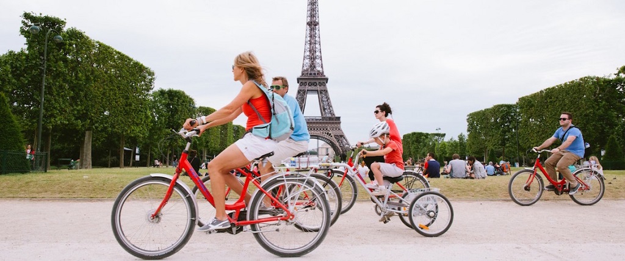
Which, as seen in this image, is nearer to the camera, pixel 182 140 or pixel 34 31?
pixel 34 31

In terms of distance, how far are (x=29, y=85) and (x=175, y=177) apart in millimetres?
23830

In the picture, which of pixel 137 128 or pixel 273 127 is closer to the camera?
pixel 273 127

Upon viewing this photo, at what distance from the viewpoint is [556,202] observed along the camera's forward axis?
30.6ft

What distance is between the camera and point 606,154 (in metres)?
33.0

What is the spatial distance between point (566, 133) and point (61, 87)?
24.0 metres

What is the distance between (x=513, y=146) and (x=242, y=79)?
53676mm

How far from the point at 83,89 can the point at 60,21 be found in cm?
386

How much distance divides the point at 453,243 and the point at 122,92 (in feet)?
95.7

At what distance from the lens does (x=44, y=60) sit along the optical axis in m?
19.7

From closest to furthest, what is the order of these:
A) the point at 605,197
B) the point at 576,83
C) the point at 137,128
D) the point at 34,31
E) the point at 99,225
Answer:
1. the point at 99,225
2. the point at 605,197
3. the point at 34,31
4. the point at 137,128
5. the point at 576,83

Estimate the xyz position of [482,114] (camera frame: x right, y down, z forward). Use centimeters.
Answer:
(2112, -193, 5500)

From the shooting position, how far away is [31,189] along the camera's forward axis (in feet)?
33.3

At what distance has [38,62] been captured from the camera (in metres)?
22.9

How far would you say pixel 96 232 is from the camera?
5387mm

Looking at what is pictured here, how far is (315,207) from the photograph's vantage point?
432 centimetres

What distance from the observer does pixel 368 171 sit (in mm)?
6996

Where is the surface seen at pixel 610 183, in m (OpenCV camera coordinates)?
(7.53, 1.35, 11.17)

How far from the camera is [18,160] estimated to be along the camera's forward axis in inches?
631

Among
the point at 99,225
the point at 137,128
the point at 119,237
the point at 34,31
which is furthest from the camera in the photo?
the point at 137,128

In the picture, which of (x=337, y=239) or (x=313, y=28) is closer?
(x=337, y=239)

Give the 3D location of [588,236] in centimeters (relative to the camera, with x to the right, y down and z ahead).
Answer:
(325, 126, 522)

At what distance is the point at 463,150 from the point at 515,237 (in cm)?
7714
